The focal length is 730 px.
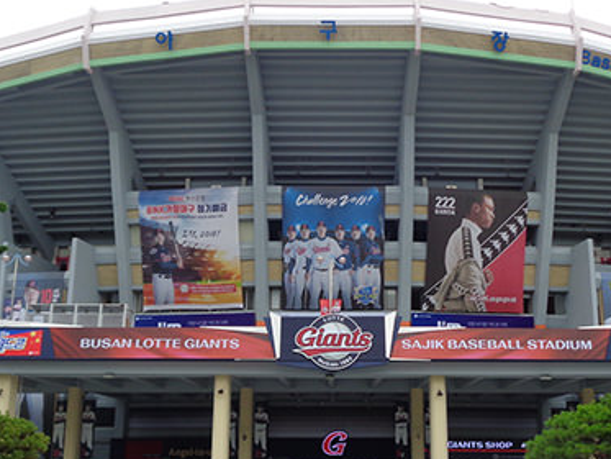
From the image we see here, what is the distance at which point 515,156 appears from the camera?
128 ft

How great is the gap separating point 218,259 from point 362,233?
299 inches

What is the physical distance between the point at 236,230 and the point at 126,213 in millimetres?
5893

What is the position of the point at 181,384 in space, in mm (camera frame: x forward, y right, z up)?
(35649, -6051, -7563)

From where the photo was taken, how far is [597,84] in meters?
35.1

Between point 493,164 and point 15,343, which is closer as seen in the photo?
point 15,343

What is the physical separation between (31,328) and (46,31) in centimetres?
1466

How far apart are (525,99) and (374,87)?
7548 mm

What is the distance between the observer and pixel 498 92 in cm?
3600

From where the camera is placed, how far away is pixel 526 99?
36.0 meters

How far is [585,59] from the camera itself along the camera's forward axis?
1318 inches

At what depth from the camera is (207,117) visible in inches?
1487

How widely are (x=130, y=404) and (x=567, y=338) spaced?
79.1 feet

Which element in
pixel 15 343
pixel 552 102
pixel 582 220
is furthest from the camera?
pixel 582 220

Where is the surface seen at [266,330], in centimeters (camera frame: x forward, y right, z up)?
(2953, -157, -409)

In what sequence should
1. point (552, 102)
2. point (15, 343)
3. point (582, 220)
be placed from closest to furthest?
1. point (15, 343)
2. point (552, 102)
3. point (582, 220)

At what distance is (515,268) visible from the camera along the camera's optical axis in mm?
37329

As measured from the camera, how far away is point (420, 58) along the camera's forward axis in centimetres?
3417

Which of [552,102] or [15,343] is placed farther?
[552,102]

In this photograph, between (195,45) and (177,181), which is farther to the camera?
(177,181)

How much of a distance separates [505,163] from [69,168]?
77.6 feet

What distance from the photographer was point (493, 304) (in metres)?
37.1

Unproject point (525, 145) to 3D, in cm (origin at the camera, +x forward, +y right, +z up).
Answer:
(3811, 1160, 445)
